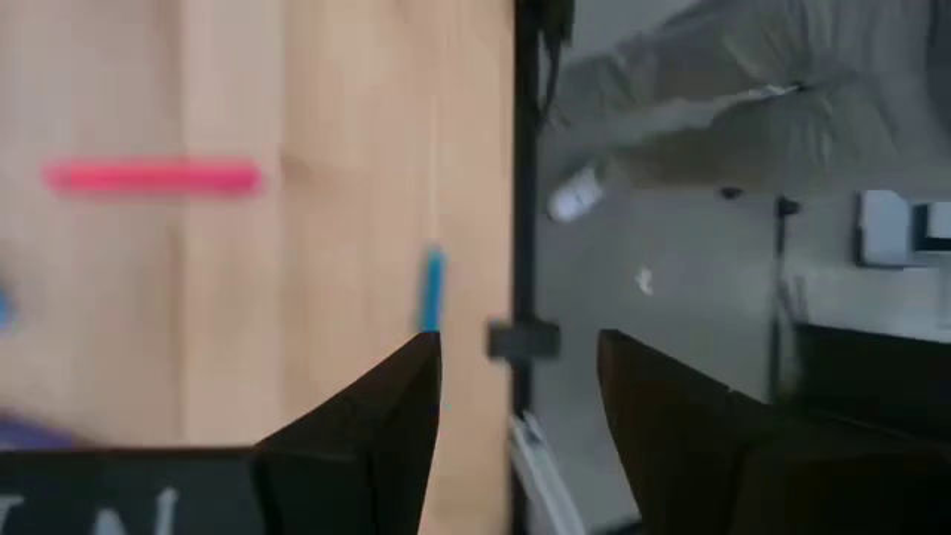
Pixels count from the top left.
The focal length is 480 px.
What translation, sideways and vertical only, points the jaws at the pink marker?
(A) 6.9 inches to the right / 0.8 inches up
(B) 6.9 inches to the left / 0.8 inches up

B

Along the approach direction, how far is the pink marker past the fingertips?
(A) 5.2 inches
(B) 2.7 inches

A

